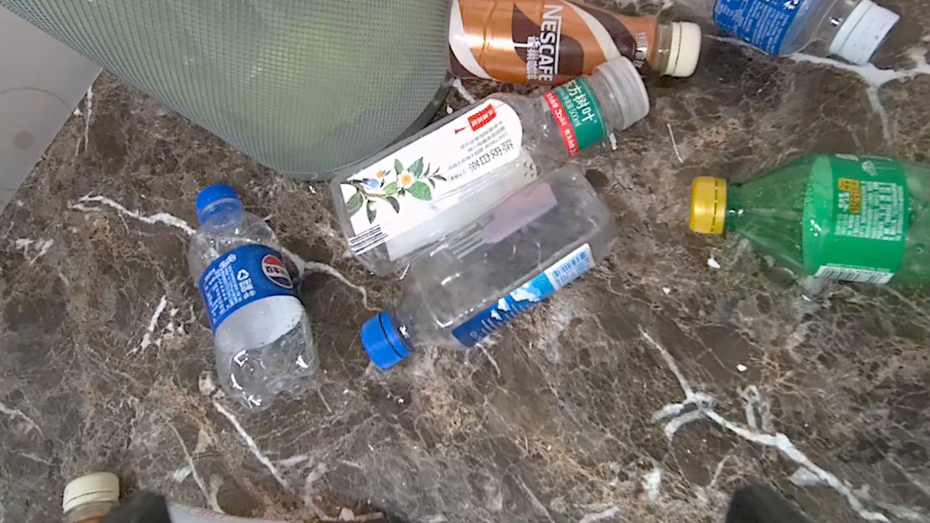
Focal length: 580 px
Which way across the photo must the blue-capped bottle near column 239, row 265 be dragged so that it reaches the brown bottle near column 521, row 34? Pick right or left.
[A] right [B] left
A

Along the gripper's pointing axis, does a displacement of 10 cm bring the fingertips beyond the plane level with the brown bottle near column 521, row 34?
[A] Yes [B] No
B

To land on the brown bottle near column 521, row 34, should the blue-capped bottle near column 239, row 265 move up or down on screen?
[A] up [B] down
A

